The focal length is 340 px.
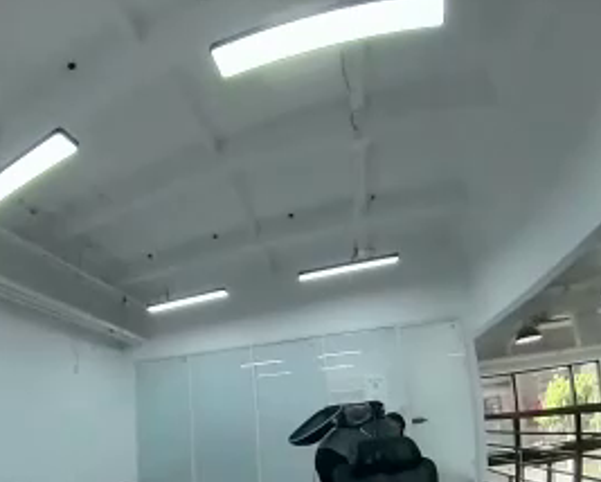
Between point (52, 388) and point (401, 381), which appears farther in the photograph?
point (401, 381)

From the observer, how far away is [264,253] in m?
5.684

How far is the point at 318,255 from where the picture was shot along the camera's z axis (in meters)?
5.916

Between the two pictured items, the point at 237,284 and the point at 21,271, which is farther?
the point at 237,284

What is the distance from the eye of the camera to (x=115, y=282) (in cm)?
507.5

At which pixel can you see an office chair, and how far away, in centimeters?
(404, 476), 153.6 centimeters

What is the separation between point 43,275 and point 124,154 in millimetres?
2078

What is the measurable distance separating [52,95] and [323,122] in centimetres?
250.5

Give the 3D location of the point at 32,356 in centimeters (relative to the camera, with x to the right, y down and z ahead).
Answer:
(-338.6, 134.5, 331.2)

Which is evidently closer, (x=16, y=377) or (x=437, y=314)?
(x=16, y=377)

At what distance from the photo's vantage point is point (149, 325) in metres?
5.894

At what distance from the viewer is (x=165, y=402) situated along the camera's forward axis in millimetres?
5090

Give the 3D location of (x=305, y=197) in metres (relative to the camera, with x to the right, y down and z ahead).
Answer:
(0.064, -0.554, 4.780)

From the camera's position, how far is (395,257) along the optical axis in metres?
4.537

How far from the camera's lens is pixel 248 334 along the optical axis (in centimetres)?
563.8

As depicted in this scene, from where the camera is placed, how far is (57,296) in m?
3.823

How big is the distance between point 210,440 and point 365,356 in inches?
108.52

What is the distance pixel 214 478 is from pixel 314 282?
3.570 metres
